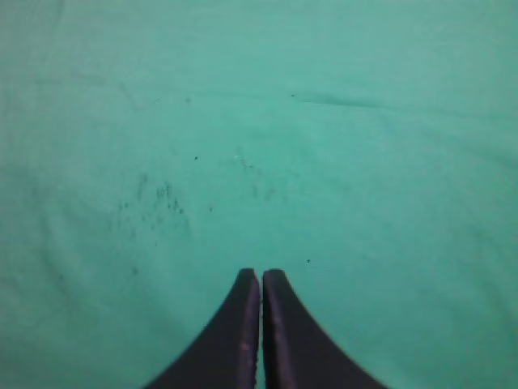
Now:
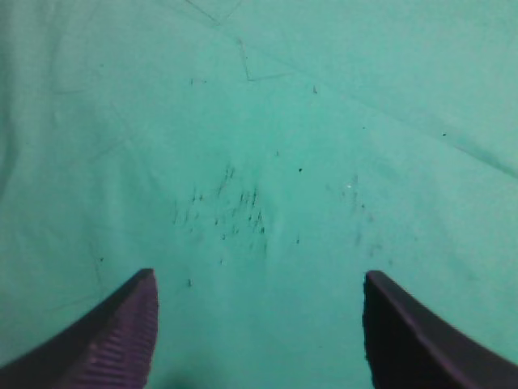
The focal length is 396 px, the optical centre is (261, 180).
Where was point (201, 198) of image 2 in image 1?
[126, 205]
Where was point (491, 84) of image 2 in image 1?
[315, 50]
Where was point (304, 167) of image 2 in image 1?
[198, 155]
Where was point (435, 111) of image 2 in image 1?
[281, 82]
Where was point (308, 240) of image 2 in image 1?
[217, 205]
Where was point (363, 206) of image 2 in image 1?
[250, 166]
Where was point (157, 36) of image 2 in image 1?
[60, 103]
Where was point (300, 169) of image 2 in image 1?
[196, 157]
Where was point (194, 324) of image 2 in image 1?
[147, 299]
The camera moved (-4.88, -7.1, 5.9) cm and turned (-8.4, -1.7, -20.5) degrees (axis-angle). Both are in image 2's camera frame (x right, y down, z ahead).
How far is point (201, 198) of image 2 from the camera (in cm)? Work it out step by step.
In image 1: (126, 205)
Lens distortion: small
Without the rotation = (126, 205) rotated by (8.4, 1.7, 20.5) degrees = (148, 101)
Disparity in y = 101 - 198 = -97 px
Pixels from centre = 101 - 180 = -79 px
Depth = (focal length × move down - pixels from centre × move ahead) / disparity = (396 × (-7.1) - (-79) × 5.9) / (-97) = (-2811.6 - (-466.1)) / (-97) = -2345.5 / (-97) = 24.2 cm
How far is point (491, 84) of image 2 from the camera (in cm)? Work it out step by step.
In image 1: (315, 50)
Lens distortion: small
Without the rotation = (315, 50) rotated by (8.4, 1.7, 20.5) degrees = (386, 14)
Disparity in x = 386 - 491 = -105 px
Pixels from centre = 386 - 261 = 125 px
Depth = (focal length × move right - pixels from centre × move ahead) / disparity = (396 × (-4.88) - 125 × 5.9) / (-105) = (-1932.48 - 737.5) / (-105) = -2669.98 / (-105) = 25.4 cm
